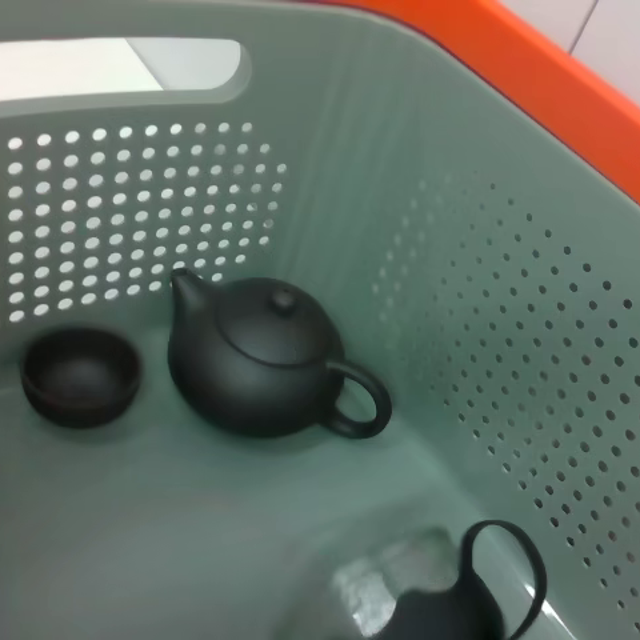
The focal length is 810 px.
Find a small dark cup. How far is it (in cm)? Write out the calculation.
Location: (83, 378)
Edges: (80, 327), (80, 428)
Size in pixels = 428 - 327 = 101 px
Real size ≈ 4.6 cm
Distance = focal length · real size / size in pixels = 810 · 4.6 / 101 = 36.9 cm
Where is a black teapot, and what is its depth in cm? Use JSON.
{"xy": [262, 352], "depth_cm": 35.2}
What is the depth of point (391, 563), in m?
0.352
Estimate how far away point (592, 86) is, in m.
0.284
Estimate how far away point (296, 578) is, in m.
0.333
